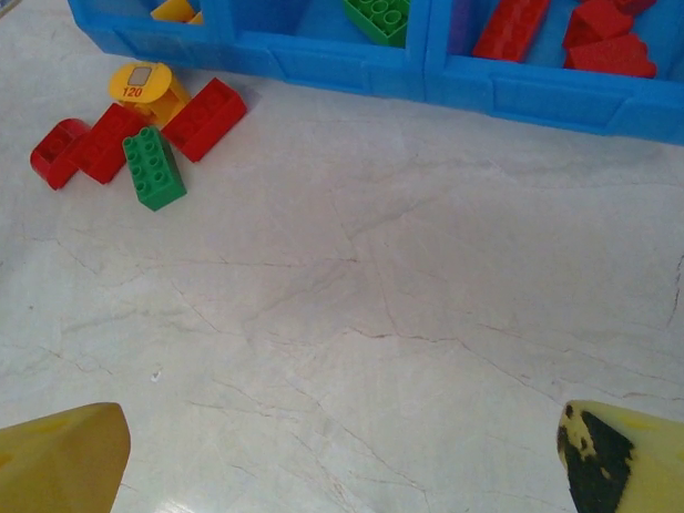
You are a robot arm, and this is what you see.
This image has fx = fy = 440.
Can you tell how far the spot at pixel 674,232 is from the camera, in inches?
10.0 inches

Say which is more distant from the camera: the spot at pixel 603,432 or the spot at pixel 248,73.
the spot at pixel 248,73

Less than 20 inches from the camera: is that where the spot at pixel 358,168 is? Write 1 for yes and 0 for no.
1

